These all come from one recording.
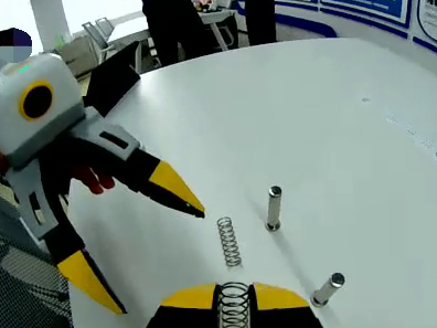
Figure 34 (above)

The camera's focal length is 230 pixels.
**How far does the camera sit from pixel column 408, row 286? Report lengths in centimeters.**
approximately 15.3 cm

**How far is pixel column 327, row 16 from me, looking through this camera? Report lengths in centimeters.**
approximately 215.9 cm

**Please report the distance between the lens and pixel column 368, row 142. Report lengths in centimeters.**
approximately 31.8 cm

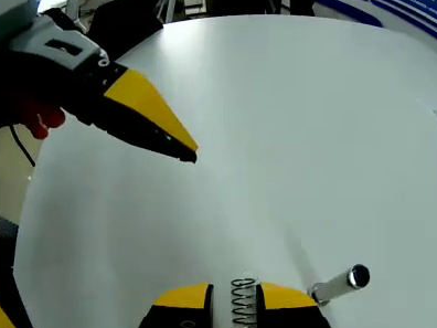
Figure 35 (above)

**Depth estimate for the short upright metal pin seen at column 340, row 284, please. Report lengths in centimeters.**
approximately 8.7 cm

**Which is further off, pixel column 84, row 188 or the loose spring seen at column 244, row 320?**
pixel column 84, row 188

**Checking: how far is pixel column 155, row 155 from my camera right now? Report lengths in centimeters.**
approximately 21.1 cm

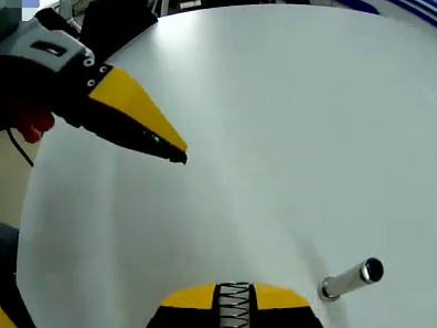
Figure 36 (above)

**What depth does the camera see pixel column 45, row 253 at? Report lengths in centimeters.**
approximately 14.8 cm

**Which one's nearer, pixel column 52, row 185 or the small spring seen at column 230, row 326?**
the small spring seen at column 230, row 326

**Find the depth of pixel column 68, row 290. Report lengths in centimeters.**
approximately 13.0 cm

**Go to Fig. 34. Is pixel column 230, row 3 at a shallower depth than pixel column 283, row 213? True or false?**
false

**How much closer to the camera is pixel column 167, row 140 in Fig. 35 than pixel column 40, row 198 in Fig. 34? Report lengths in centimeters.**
3.4 cm

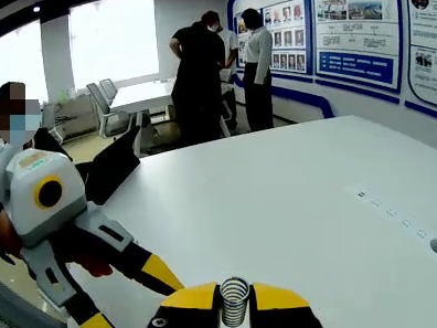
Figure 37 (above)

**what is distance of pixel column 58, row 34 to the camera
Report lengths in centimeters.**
approximately 309.7 cm

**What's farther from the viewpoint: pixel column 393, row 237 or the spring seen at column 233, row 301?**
pixel column 393, row 237

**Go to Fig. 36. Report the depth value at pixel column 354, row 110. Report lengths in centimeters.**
approximately 22.4 cm

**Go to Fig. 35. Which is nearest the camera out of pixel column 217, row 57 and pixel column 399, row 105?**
pixel column 399, row 105

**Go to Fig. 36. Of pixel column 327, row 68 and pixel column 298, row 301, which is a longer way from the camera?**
pixel column 327, row 68

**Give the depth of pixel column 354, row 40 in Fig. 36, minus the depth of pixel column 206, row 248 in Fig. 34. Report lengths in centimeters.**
12.9 cm

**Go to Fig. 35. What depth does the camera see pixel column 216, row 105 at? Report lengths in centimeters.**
approximately 25.5 cm

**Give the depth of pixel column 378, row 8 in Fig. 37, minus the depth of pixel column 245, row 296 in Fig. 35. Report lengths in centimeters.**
132.1 cm

